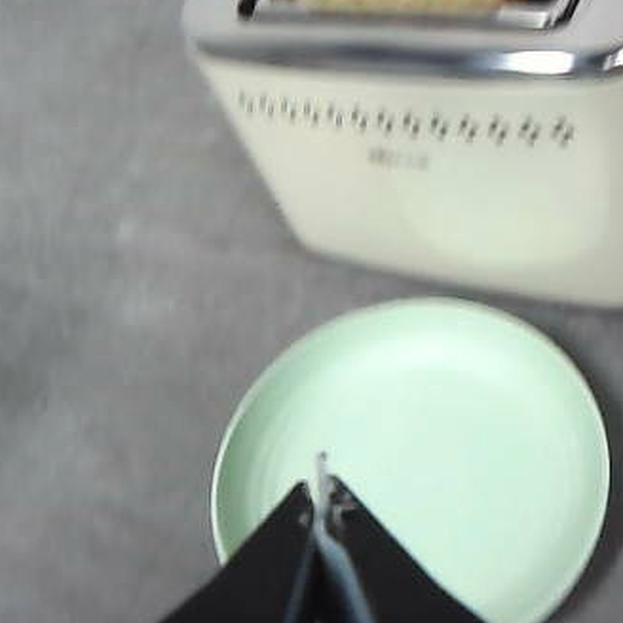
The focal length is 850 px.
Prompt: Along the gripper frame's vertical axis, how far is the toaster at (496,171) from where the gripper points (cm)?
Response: 0.4 cm up

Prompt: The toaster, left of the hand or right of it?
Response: Right

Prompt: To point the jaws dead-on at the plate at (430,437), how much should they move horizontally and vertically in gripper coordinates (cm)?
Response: 5.8 cm to the right / 13.9 cm down

